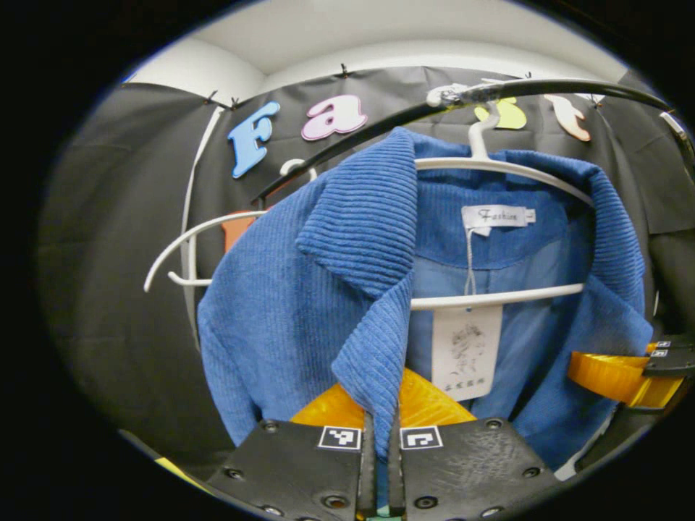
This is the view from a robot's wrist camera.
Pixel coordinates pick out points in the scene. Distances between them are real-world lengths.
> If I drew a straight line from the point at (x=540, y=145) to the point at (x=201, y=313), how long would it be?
approx. 32.8 inches
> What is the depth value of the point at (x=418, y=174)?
approx. 4.8 inches
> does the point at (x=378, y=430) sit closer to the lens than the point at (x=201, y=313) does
yes
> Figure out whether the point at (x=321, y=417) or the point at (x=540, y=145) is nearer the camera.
the point at (x=321, y=417)
